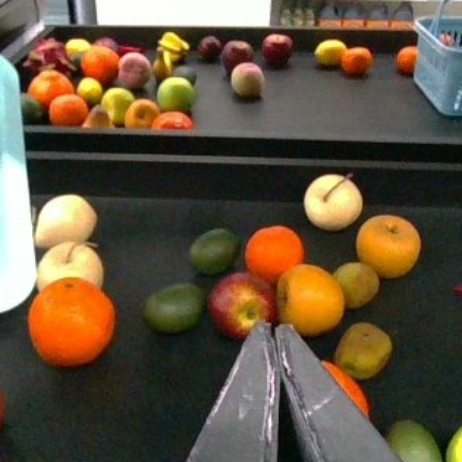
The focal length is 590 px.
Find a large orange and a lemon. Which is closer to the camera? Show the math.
Large orange: at (71, 316), depth ≈ 63.5 cm
Lemon: at (329, 52), depth ≈ 155.1 cm
Compare the depths: 63.5 < 155.1
Answer: large orange
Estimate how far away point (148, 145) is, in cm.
105.1
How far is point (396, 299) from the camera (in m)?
0.77
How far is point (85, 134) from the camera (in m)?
1.05
